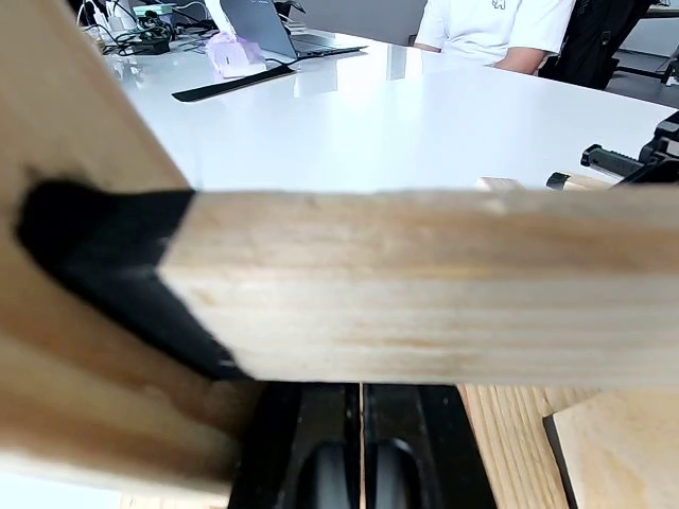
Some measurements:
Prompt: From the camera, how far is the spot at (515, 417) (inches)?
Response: Estimated at 6.2in.

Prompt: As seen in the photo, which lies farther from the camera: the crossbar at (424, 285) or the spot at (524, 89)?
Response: The spot at (524, 89) is more distant.

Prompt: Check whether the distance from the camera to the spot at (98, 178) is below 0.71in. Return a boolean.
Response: False

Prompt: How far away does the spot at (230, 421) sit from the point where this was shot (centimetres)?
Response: It's 6.2cm away.

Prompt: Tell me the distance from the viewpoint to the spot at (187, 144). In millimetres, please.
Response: 400mm.

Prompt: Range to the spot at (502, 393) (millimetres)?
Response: Roughly 165mm from the viewpoint.

